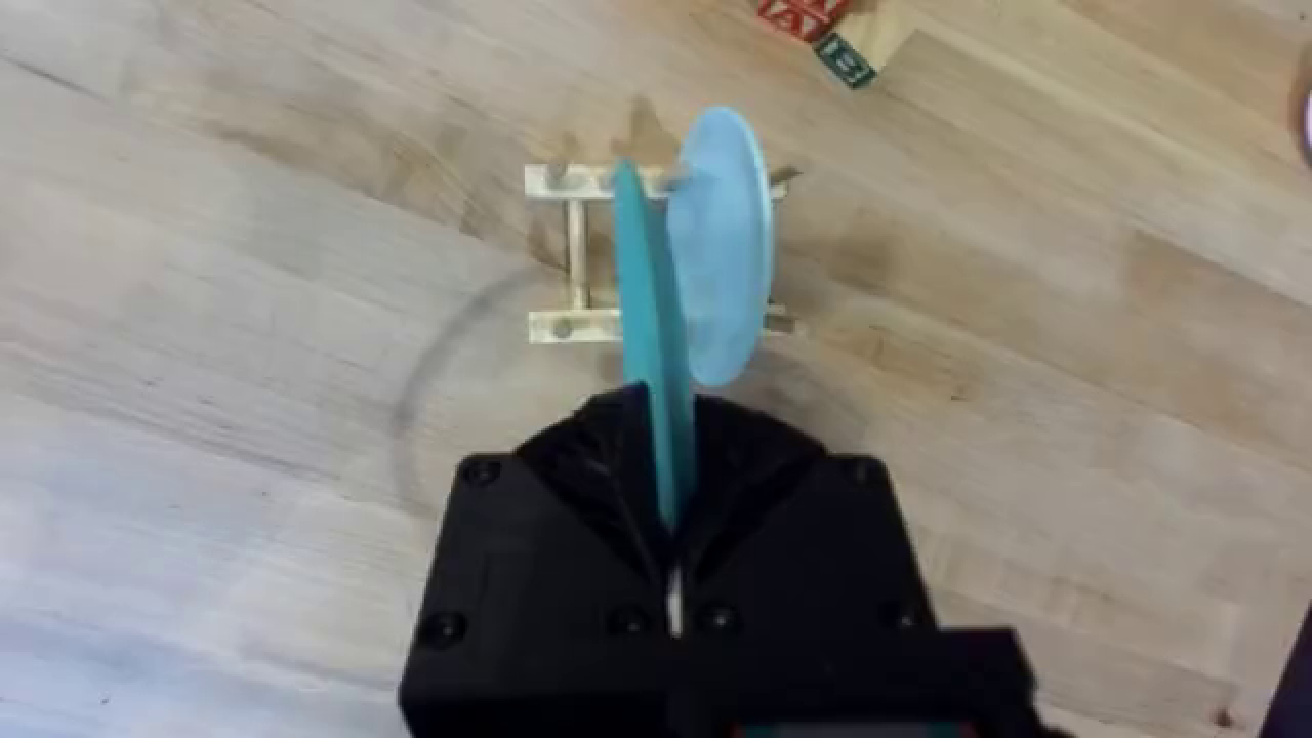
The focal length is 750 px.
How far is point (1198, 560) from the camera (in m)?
0.45
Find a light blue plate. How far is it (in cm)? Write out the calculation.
Position in the image: (722, 212)
Opposite edges: (713, 107), (728, 381)
Apparent size = sqrt((728 - 713)^2 + (381 - 107)^2) = 274 px
Actual size ≈ 11.0 cm
Distance = focal length * actual size / apparent size = 750 * 11.0 / 274 = 30.1 cm
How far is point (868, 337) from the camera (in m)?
0.40
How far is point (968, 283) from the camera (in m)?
0.41
